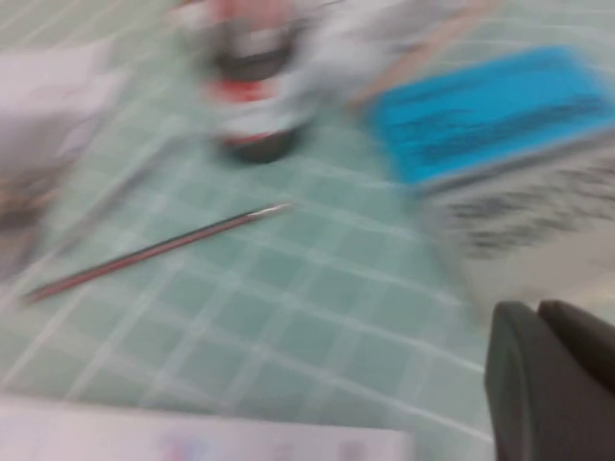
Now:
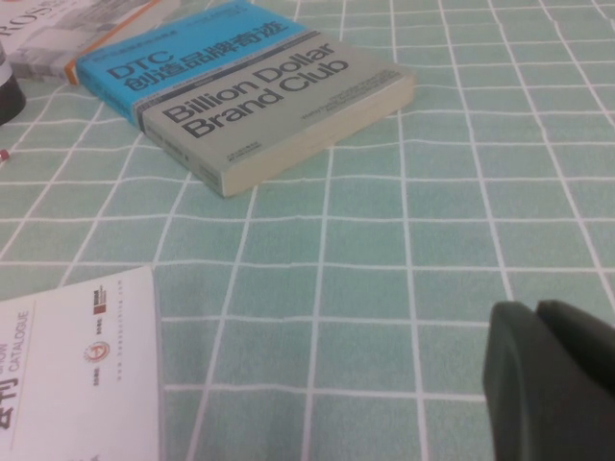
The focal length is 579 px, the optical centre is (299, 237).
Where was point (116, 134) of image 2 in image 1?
[391, 207]
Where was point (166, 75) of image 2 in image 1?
[460, 149]
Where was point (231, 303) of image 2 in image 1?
out of view
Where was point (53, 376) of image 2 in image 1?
out of view
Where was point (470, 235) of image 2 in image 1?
out of view
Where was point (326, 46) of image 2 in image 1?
out of view
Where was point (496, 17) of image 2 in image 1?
out of view
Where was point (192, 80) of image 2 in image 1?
[483, 165]
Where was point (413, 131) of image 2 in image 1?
out of view
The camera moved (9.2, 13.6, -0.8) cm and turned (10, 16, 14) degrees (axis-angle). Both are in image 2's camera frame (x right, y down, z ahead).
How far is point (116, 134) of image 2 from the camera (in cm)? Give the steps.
Match in image 1: (391, 207)
Lens distortion: small
Corrected for the turn = (391, 207) rotated by (-10, -16, -14) degrees = (232, 306)
Parallax in y = 306 - 134 = 172 px
Pixels from centre = 306 - 237 = 69 px
Depth = (focal length * move down - pixels from centre * move ahead) / parallax = (579 * 13.6 - 69 * (-0.8)) / 172 = (7874.4 - (-55.2)) / 172 = 7929.6 / 172 = 46.1 cm
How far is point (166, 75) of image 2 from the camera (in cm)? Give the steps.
Match in image 1: (460, 149)
Lens distortion: small
Corrected for the turn = (460, 149) rotated by (-10, -16, -14) degrees = (282, 236)
Parallax in y = 236 - 75 = 161 px
Pixels from centre = 236 - 237 = -1 px
Depth = (focal length * move down - pixels from centre * move ahead) / parallax = (579 * 13.6 - (-1) * (-0.8)) / 161 = (7874.4 - 0.8) / 161 = 7873.6 / 161 = 48.9 cm
